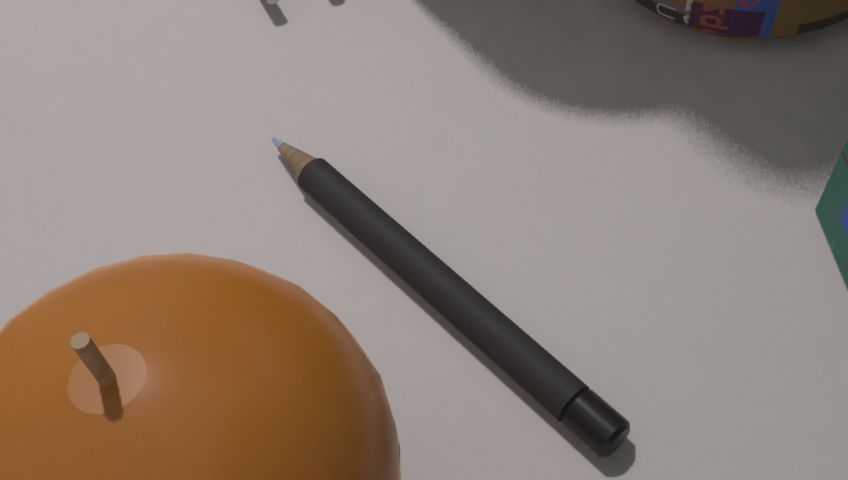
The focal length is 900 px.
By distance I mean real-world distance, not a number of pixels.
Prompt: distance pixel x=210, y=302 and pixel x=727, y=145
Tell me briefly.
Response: Around 0.154m.

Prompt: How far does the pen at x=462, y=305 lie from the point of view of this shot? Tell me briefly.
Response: The pen at x=462, y=305 sits about 0.200m away.

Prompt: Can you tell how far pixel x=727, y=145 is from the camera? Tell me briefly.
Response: Looks like 0.236m.

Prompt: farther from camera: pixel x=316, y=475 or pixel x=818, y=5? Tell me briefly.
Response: Pixel x=818, y=5 is farther.

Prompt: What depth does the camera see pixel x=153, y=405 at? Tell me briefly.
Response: It's about 0.122m away.

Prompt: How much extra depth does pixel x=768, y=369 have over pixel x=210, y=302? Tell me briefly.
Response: That's about 0.061m.

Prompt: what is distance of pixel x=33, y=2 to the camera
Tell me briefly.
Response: About 0.290m.

